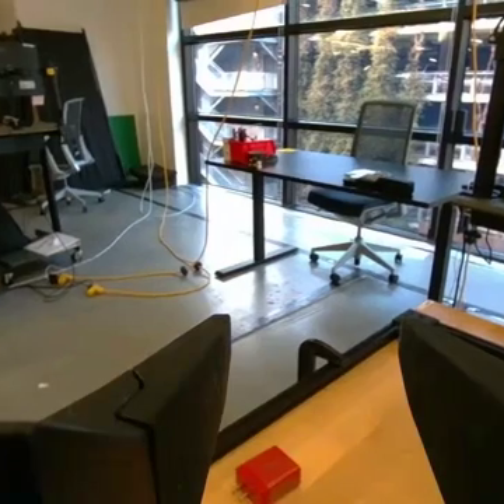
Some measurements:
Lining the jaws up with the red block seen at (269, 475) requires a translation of 1 centimeter left and 33 centimeters down.
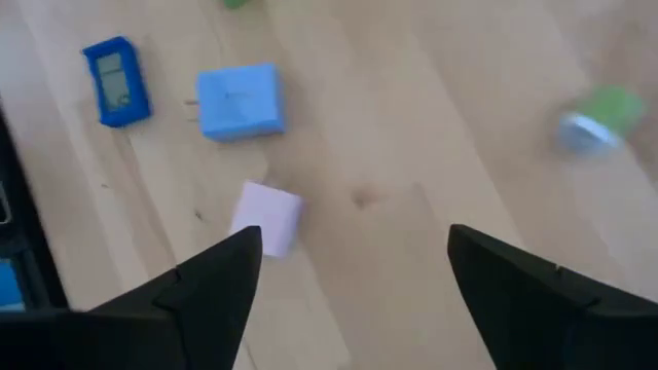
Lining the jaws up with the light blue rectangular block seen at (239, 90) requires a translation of 7 centimeters left and 3 centimeters up.
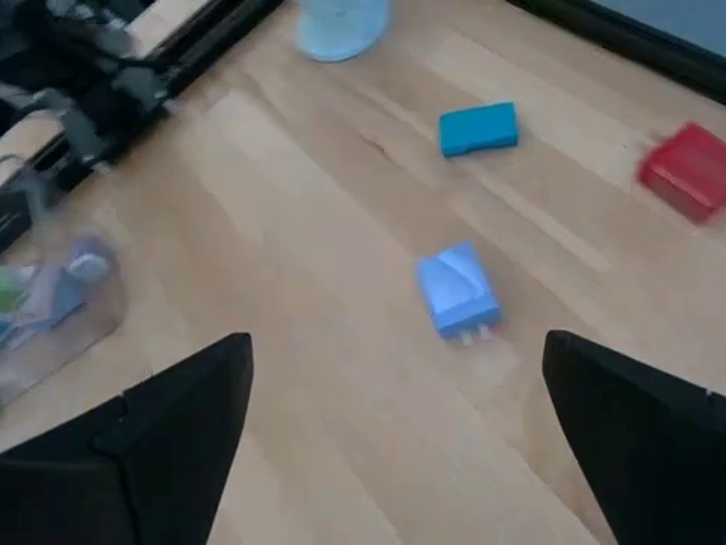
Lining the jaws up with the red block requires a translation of 21 centimeters right and 0 centimeters up.
